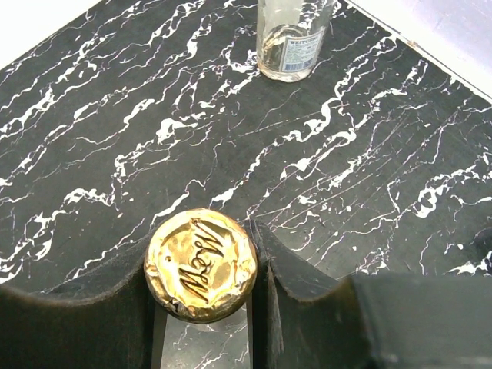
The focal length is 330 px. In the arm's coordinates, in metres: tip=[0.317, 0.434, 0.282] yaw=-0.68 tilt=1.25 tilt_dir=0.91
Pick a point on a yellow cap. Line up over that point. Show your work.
Yellow cap: at (201, 255)
Spot straight below the gripper: (234, 284)
Gap right in the image ≈ 0.002 m
Gap up in the image ≈ -0.022 m (measured parallel to the ground, though from here the point appears above the landing spot)
Image right, in the arm's axes = (cos(yaw), sin(yaw)) = (cos(-0.68), sin(-0.68)) = (0.778, -0.629)
Image up, in the arm's axes = (-sin(yaw), cos(yaw)) = (0.629, 0.778)
Move = gap right × image right + gap up × image up = 0.002 × (0.778, -0.629) + (-0.022) × (0.629, 0.778) = (-0.012, -0.018) m
Goal = tip + move = (0.317, 0.434) + (-0.012, -0.018) = (0.305, 0.416) m
Distance to move = √((-0.012)² + (-0.018)²) = 0.022 m
Lined up to begin with (within 0.02 m)? 0.022 ≥ 0.02, so no
